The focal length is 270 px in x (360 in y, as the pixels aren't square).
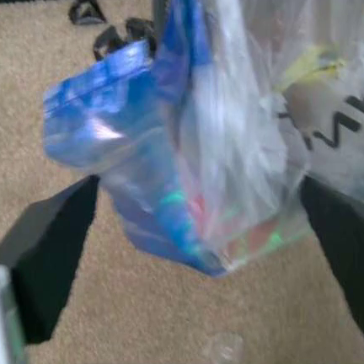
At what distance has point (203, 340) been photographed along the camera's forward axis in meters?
0.38

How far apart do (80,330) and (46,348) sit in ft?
0.15

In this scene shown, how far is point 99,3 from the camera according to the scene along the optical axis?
502 mm

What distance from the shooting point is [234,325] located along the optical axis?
389mm

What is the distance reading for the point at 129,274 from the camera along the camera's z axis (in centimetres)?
39.0

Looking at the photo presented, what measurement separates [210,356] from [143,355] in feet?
0.30

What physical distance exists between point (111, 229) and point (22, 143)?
0.574 feet

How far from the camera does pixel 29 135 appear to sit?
1.388 feet

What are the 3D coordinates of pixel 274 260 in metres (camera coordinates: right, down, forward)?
(0.143, 0.091, 0.423)

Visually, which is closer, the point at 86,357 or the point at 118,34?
the point at 86,357

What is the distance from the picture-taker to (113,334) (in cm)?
36.6

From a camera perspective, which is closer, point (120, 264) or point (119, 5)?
point (120, 264)

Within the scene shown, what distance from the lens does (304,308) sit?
1.338 ft

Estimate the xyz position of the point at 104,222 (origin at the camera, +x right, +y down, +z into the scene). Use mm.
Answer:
(-115, 45, 404)

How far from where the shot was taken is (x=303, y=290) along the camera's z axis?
1.363 feet

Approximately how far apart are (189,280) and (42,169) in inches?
10.05

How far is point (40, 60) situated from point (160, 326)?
14.90 inches

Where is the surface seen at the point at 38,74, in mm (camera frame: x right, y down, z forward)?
(-239, -134, 451)

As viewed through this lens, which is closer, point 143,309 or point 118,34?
point 143,309

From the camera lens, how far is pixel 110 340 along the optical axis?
1.191ft

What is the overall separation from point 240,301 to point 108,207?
220mm
